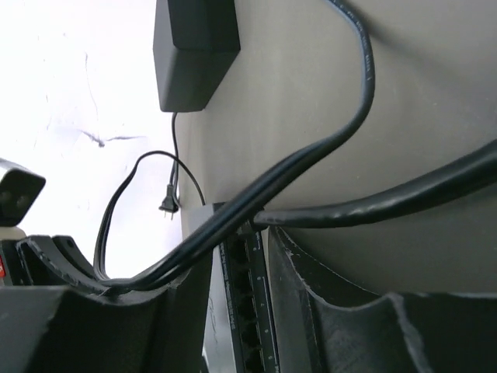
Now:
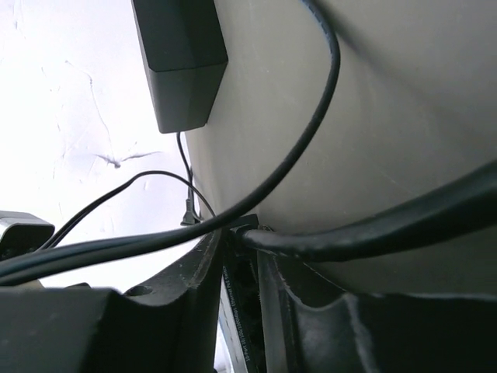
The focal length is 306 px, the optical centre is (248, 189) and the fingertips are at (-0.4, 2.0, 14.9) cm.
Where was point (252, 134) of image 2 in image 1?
[254, 116]
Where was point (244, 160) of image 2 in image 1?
[241, 140]
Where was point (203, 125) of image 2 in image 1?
[201, 110]
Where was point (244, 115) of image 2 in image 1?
[248, 99]
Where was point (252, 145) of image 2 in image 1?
[253, 125]
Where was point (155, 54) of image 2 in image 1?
[179, 33]
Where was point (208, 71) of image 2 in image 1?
[220, 57]
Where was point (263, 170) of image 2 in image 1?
[264, 150]
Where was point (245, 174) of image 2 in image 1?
[242, 154]
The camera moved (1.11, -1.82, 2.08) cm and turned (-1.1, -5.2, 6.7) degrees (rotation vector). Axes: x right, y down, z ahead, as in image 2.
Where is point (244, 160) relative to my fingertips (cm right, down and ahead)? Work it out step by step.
Match in image 1: (241, 140)
Lens distortion: small
With the camera's turn undone = (241, 140) rotated by (1.1, 5.2, -6.7) degrees = (263, 133)
Shift in y = 133 - 160 = -27 px
Pixels from centre = 133 - 189 = -56 px
Depth = (focal length * move down - pixels from centre * move ahead) / shift = (306 * (-1.82) - (-56) * 2.08) / (-27) = (-556.92 - (-116.48)) / (-27) = -440.44 / (-27) = 16.3 cm
Right of the camera = (x - centre x) * depth / focal length = (244 - 248) * 16.3 / 306 = -0.2 cm
Down from the camera = (y - centre y) * depth / focal length = (160 - 189) * 16.3 / 306 = -1.5 cm
From the fingertips = (right, down, depth) - fingertips = (-0.2, -1.5, 16.3) - (-0.4, 2.0, 14.9) = (0.2, -3.5, 1.4) cm
Between the fingers? no
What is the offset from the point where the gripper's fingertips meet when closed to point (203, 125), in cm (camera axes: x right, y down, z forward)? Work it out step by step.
Match in image 1: (201, 110)
Lens distortion: small
With the camera's turn undone = (201, 110) rotated by (1.1, 5.2, -6.7) degrees = (220, 109)
Shift in x = 220 - 203 = 17 px
Pixels from centre = 220 - 248 = -28 px
Depth = (focal length * move right - pixels from centre * move ahead) / shift = (306 * 1.11 - (-28) * 2.08) / 17 = (339.66 - (-58.24)) / 17 = 397.9 / 17 = 23.4 cm
Right of the camera = (x - centre x) * depth / focal length = (203 - 248) * 23.4 / 306 = -3.4 cm
Down from the camera = (y - centre y) * depth / focal length = (125 - 189) * 23.4 / 306 = -4.9 cm
From the fingertips = (right, down, depth) - fingertips = (-3.4, -4.9, 23.4) - (-0.4, 2.0, 14.9) = (-3.0, -6.9, 8.5) cm
Between the fingers? no
